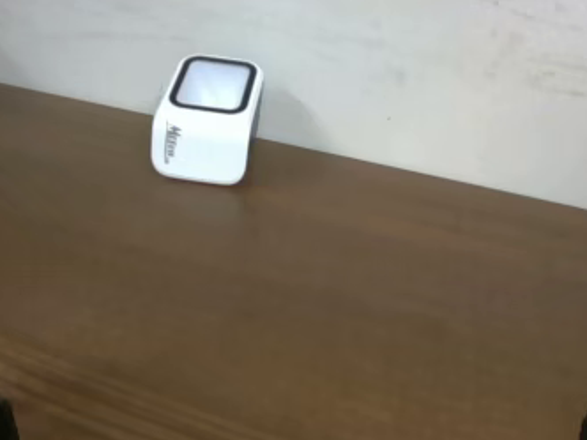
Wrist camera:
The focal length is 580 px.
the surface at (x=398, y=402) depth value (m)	0.33
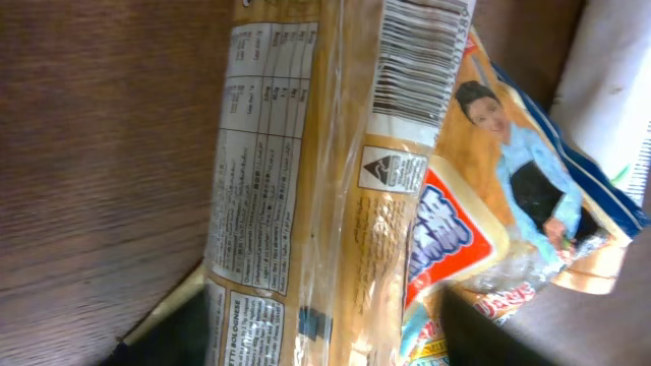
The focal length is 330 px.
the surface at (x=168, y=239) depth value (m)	0.15
